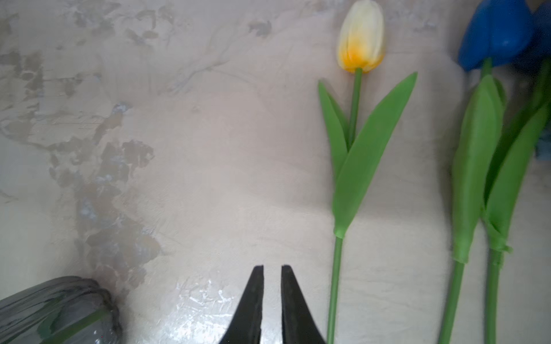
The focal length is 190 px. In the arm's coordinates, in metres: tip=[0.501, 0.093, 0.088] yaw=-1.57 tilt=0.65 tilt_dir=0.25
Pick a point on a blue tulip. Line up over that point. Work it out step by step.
Blue tulip: pixel (500, 30)
Spot straight below the gripper: (285, 249)
Gap right in the picture ≈ 0.143 m
Gap up in the picture ≈ 0.136 m
Picture right, in the arm's axes = (cos(yaw), sin(yaw)) = (cos(-1.57), sin(-1.57)) = (0.001, -1.000)
Picture up, in the arm's axes = (-sin(yaw), cos(yaw)) = (1.000, 0.001)
Move = gap right × picture right + gap up × picture up = 0.143 × (0.001, -1.000) + 0.136 × (1.000, 0.001) = (0.136, -0.143) m
Target = tip + move = (0.501, 0.093) + (0.136, -0.143) = (0.637, -0.050) m
Length of the move = √(0.136² + (-0.143)²) = 0.197 m
Lined up before the move (within 0.02 m)? 0.197 ≥ 0.02, so no
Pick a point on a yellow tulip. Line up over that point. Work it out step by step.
Yellow tulip: pixel (360, 49)
Spot straight below the gripper: (285, 249)
Gap right in the picture ≈ 0.061 m
Gap up in the picture ≈ 0.139 m
Picture right, in the arm's axes = (cos(yaw), sin(yaw)) = (cos(-1.57), sin(-1.57)) = (0.001, -1.000)
Picture up, in the arm's axes = (-sin(yaw), cos(yaw)) = (1.000, 0.001)
Move = gap right × picture right + gap up × picture up = 0.061 × (0.001, -1.000) + 0.139 × (1.000, 0.001) = (0.139, -0.061) m
Target = tip + move = (0.501, 0.093) + (0.139, -0.061) = (0.640, 0.032) m
Length of the move = √(0.139² + (-0.061)²) = 0.152 m
Lined up before the move (within 0.02 m)? 0.152 ≥ 0.02, so no
